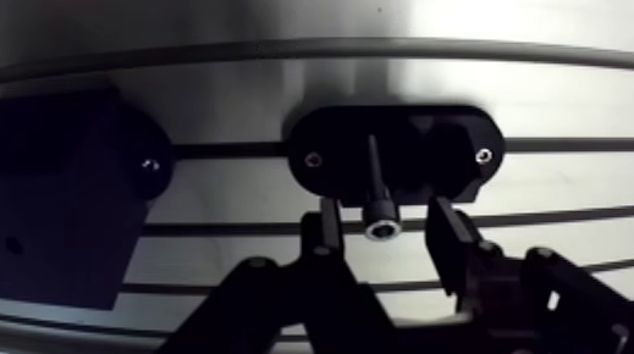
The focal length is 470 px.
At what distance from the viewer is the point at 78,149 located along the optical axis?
161 millimetres

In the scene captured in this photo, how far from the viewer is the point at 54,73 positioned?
0.198 meters

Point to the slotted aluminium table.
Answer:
[274, 10]

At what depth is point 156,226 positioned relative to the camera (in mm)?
256

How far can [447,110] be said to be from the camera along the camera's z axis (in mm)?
206

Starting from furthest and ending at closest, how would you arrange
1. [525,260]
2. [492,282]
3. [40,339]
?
[40,339]
[525,260]
[492,282]

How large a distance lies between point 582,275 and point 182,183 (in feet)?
0.615

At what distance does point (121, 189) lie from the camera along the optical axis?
204mm

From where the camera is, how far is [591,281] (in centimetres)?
11.7

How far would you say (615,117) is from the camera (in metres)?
0.214

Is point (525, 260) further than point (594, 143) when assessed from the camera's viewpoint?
No

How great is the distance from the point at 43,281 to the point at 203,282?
0.112 metres

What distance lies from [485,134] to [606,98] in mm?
75

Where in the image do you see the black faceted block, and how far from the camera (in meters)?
(43, 210), 0.155 meters

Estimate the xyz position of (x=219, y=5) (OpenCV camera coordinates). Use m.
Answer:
(-0.040, -0.071, 0.182)

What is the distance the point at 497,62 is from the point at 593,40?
0.053 m

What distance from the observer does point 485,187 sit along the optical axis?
23.8 cm

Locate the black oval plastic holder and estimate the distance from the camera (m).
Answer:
(453, 155), 0.203 m

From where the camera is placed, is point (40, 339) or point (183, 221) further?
point (40, 339)

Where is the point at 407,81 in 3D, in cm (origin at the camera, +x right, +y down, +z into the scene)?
(4.0, -4.3, 20.4)
